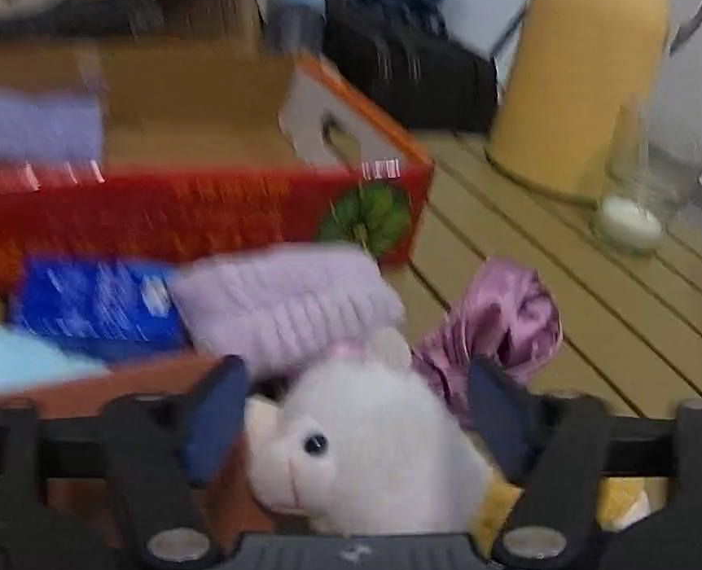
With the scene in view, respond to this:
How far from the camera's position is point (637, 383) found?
313 millimetres

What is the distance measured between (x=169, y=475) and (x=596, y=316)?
338 millimetres

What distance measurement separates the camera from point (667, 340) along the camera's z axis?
35.6cm

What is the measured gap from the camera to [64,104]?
0.405 meters

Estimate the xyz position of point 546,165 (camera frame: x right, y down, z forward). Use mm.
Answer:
(172, -103, 509)

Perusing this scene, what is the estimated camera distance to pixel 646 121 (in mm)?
400

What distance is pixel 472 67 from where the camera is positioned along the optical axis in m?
0.789

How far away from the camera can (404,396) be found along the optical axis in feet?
0.563

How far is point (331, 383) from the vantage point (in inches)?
6.88

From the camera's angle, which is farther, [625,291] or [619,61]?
[619,61]

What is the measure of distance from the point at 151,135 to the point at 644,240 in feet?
1.308

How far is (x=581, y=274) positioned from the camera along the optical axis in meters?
0.409

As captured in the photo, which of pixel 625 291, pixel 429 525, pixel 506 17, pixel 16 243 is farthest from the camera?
pixel 506 17

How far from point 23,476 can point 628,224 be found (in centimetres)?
46.1

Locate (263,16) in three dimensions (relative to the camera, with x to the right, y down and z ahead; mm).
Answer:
(-105, -314, 663)

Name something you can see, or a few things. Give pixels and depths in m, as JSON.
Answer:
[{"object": "red box", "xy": [119, 205], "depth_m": 0.263}, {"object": "plush", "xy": [371, 449], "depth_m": 0.162}]

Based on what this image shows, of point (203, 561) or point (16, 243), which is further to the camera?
point (16, 243)

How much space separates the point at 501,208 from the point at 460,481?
34.7 centimetres
